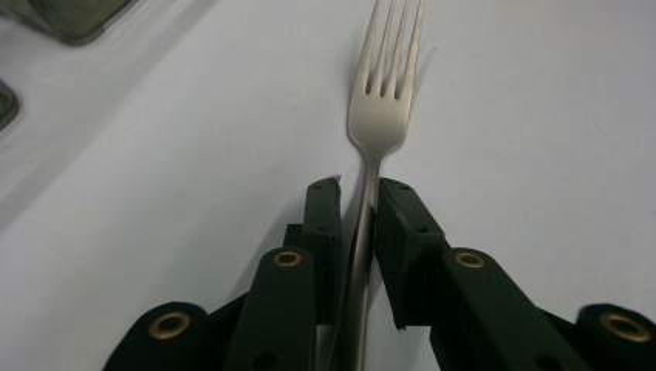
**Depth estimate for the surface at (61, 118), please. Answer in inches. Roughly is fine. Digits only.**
5

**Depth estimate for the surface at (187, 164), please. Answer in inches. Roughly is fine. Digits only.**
5

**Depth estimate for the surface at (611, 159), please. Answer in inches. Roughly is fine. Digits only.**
5

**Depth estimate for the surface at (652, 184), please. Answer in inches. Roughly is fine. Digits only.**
5

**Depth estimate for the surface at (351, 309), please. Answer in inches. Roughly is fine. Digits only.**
3

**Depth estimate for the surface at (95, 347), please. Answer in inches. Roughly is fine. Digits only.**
4

